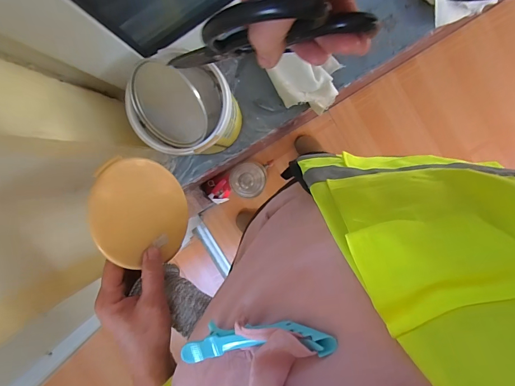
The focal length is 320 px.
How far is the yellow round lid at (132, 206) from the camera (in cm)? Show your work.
Edges: (138, 157), (138, 270)
True span: about 12.6 cm
Span in the image = 270 - 157 = 113 px
Distance = focal length * true span / span in the image = 320 * 12.6 / 113 = 35.7 cm
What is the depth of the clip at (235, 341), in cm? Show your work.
Edges: (181, 350), (337, 341)
True span: about 10.4 cm
Span in the image = sqrt((337 - 181)^2 + (350 - 341)^2) = 156 px
Distance = focal length * true span / span in the image = 320 * 10.4 / 156 = 21.3 cm
